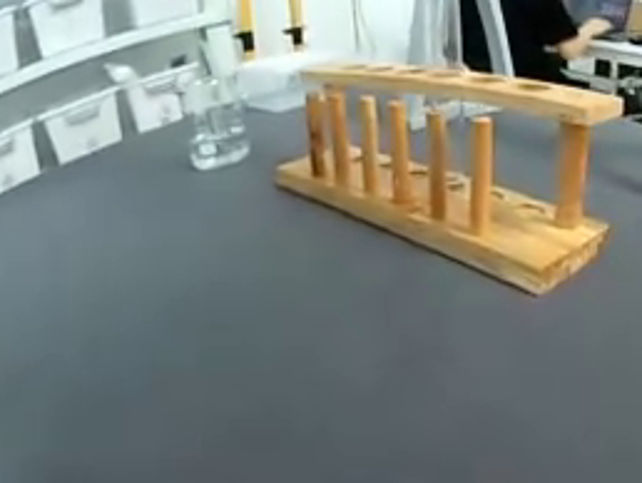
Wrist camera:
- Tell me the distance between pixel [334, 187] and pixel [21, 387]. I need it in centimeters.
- Approx. 22.5 cm
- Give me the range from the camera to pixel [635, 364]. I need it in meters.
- Approx. 0.173 m
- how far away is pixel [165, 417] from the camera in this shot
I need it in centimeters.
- Approx. 19.4 cm
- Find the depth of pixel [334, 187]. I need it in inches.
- Approx. 13.7 in
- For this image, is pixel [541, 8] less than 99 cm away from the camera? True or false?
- False
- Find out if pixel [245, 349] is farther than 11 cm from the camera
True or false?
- True
